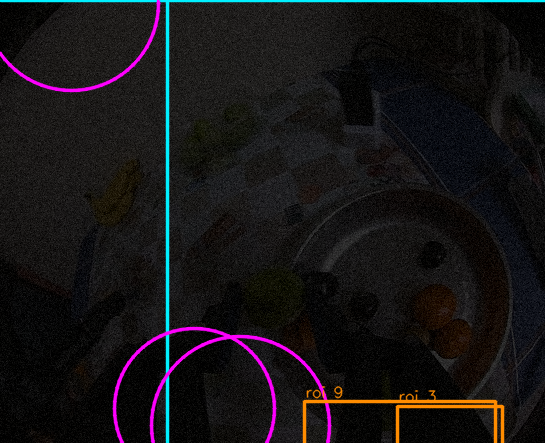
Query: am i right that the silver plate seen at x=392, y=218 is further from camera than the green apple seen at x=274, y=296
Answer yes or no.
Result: Yes
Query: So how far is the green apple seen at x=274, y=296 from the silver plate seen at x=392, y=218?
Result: 154 mm
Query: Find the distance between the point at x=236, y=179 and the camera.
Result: 316 mm
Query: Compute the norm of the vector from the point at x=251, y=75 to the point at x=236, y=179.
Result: 263 mm
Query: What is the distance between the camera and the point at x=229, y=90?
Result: 377 mm
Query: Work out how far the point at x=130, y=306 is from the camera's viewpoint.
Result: 316 mm
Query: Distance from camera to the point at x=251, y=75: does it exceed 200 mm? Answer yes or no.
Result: Yes
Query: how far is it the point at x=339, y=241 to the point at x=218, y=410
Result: 249 mm
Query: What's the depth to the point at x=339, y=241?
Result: 202 mm
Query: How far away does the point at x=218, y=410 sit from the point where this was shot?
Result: 181 mm
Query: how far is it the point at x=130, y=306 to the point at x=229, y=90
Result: 493 mm
